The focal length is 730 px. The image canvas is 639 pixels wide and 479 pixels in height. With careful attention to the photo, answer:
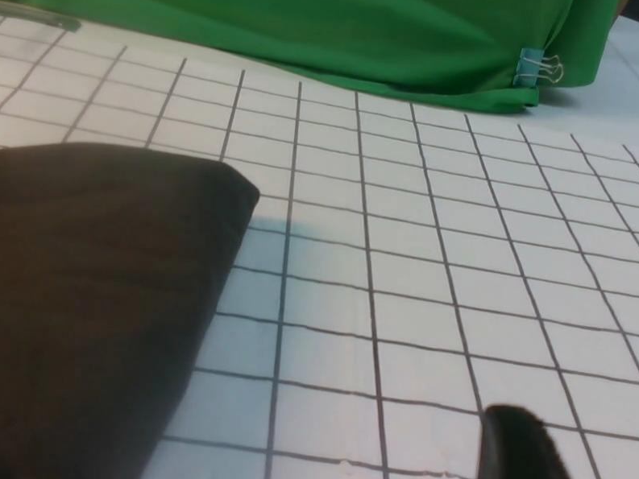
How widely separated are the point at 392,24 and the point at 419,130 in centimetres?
10.7

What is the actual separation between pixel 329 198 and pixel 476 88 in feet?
0.85

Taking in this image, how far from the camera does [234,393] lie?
31.2 cm

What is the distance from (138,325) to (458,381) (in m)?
0.15

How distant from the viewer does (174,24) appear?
65.0 cm

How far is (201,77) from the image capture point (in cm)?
60.1

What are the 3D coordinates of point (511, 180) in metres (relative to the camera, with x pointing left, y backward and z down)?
(-0.144, -0.547, -0.044)

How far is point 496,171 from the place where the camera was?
21.91 inches

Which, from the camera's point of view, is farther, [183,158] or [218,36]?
[218,36]

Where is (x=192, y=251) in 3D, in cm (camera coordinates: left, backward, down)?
(5.6, -32.7, 0.5)

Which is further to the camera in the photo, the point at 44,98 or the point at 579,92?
the point at 579,92

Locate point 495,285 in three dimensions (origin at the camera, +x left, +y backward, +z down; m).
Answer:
(-0.102, -0.421, 0.027)

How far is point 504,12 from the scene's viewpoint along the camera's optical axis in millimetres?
632

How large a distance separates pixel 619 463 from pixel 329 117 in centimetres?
35.1

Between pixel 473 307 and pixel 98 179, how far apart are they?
0.21 m

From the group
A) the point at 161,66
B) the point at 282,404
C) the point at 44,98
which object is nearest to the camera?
the point at 282,404

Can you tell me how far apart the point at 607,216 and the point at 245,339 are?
31.0cm

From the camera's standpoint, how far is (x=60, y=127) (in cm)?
48.5

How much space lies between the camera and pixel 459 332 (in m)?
0.38

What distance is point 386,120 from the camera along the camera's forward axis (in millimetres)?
601

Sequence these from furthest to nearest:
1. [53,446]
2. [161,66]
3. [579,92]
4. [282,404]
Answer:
[579,92], [161,66], [282,404], [53,446]

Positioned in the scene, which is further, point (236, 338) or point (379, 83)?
point (379, 83)

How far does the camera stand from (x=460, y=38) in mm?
640
